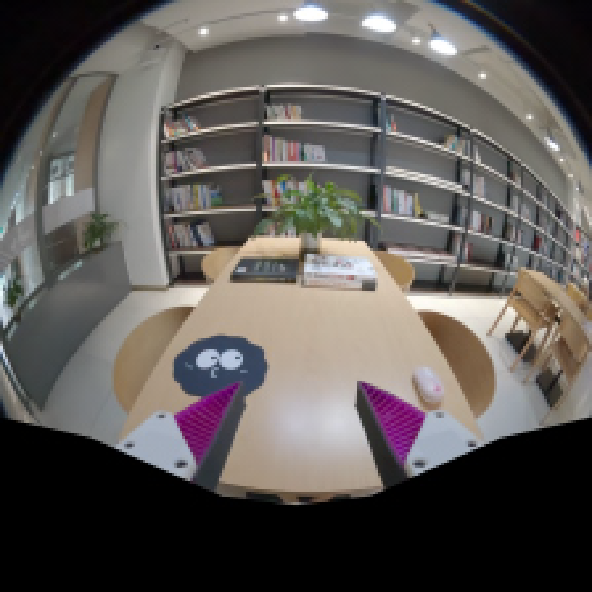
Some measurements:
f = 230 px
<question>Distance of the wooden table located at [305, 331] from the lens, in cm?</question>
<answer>The wooden table located at [305, 331] sits about 59.4 centimetres away.</answer>
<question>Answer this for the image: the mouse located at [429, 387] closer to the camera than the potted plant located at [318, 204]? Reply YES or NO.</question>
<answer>YES</answer>
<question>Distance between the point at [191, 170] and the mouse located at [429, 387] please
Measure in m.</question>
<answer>Around 2.481 metres, point to point.</answer>
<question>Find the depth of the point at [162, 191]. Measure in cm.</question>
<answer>I'd say 195.4 centimetres.</answer>
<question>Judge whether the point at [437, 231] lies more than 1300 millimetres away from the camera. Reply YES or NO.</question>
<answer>YES</answer>
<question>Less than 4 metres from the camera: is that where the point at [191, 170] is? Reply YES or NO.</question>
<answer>YES</answer>
